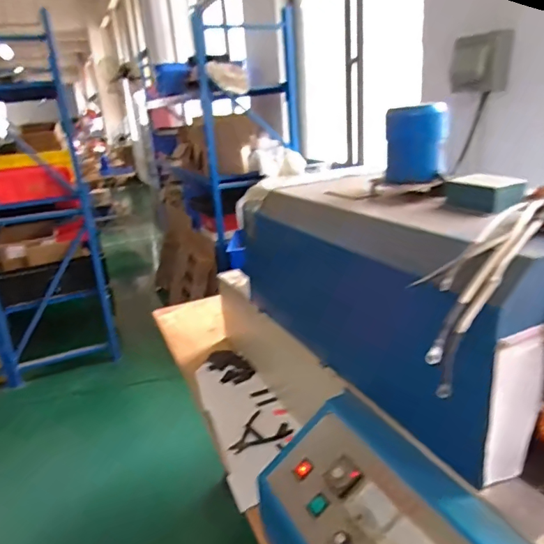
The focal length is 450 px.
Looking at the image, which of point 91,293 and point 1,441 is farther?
point 91,293

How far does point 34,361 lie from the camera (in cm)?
249.8

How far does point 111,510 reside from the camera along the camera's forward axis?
92.14 inches

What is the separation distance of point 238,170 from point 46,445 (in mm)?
1831

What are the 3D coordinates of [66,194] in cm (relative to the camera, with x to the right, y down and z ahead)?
(-110.4, -41.4, 242.6)

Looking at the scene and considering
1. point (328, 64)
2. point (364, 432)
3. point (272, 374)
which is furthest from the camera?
point (328, 64)

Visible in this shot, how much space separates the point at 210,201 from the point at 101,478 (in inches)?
66.81

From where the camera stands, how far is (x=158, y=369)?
96.14 inches

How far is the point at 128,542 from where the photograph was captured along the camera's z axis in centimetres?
236.2

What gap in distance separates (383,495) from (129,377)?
2023 mm

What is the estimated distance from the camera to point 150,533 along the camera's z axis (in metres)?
2.41

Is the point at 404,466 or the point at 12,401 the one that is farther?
the point at 12,401

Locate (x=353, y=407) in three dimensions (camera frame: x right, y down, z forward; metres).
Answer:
(0.140, 0.232, 0.771)

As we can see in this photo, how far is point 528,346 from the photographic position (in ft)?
1.77

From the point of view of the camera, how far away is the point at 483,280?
0.50 metres

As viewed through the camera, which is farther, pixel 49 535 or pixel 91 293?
pixel 91 293

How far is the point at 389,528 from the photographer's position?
579 millimetres

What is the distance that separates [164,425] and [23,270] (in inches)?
44.65

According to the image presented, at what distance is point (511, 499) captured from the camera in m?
0.61

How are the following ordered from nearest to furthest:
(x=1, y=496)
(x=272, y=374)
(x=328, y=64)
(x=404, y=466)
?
(x=404, y=466), (x=272, y=374), (x=1, y=496), (x=328, y=64)

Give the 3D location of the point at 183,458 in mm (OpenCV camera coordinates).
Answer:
(-493, 1034, 2502)

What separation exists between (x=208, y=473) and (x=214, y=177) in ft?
5.67

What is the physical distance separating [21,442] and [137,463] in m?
0.58
